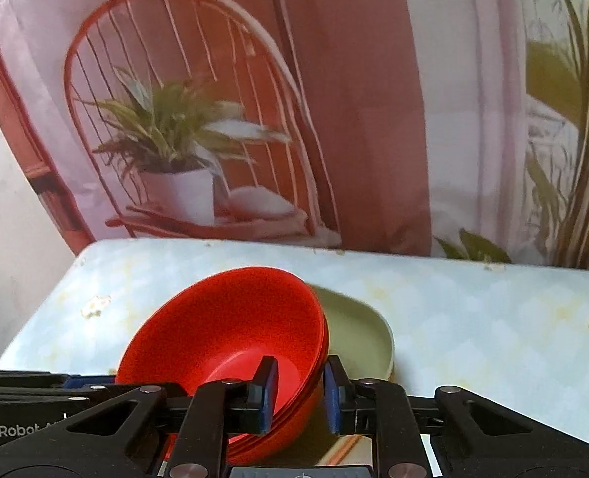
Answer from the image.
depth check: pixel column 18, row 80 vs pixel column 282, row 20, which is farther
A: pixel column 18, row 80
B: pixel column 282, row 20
A
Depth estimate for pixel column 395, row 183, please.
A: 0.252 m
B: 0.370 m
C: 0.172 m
B
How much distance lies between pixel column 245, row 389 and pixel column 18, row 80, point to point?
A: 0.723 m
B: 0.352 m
A
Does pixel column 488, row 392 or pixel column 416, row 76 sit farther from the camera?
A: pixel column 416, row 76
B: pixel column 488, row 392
A
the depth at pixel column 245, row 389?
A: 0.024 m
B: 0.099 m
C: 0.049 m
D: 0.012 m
B
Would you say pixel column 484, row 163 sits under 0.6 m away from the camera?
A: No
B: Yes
B
